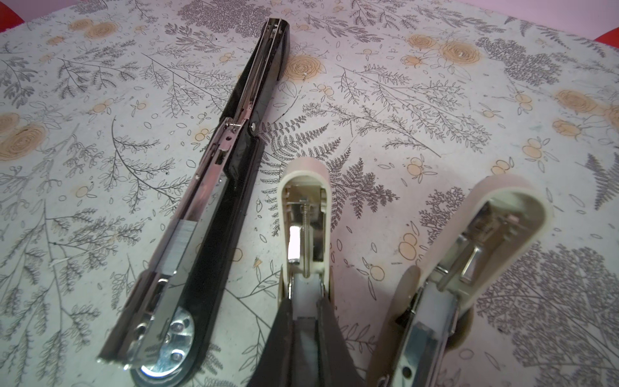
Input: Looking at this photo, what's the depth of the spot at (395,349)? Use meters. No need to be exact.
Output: 0.10
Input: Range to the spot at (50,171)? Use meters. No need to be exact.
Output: 0.18
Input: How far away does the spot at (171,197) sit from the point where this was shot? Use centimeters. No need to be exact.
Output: 16
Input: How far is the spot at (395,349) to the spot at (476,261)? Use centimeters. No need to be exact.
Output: 5
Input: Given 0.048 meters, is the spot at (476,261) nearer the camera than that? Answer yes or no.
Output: No
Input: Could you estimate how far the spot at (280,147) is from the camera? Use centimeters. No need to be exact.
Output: 18
